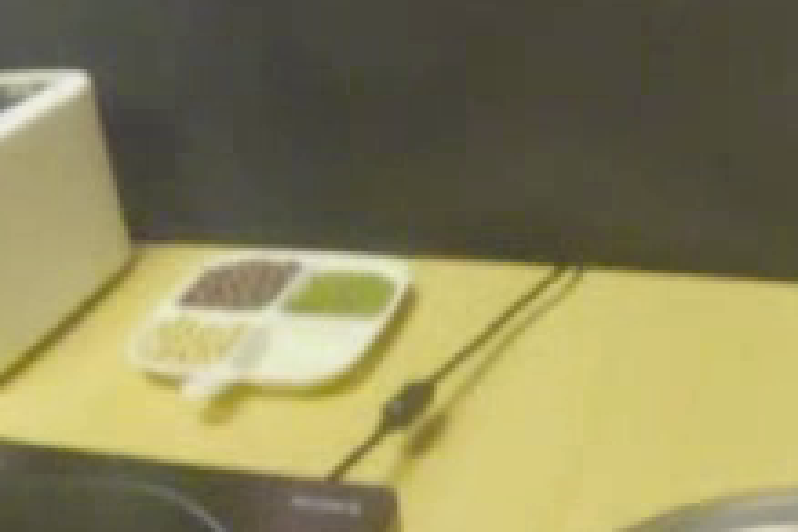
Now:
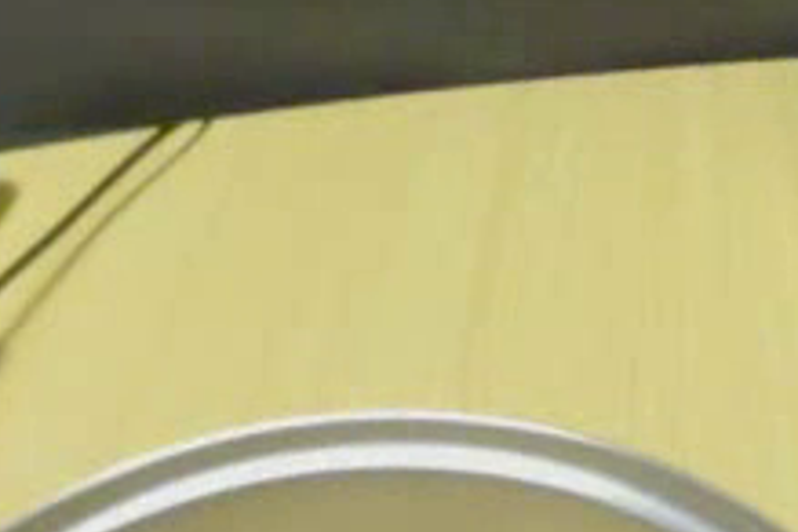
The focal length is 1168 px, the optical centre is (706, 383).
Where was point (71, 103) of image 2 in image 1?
[447, 230]
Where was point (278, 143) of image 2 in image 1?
[648, 298]
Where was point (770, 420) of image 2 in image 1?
out of view
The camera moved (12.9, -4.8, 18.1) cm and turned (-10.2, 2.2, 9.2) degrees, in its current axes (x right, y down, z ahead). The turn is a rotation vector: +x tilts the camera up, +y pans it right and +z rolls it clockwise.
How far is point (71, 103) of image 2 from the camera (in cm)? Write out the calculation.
Match in image 1: (447, 230)
Lens distortion: too large to triangulate
Depth by eye ~ 56.1 cm
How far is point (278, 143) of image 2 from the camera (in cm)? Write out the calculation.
Match in image 1: (648, 298)
Lens distortion: too large to triangulate
Depth by eye ~ 55.0 cm
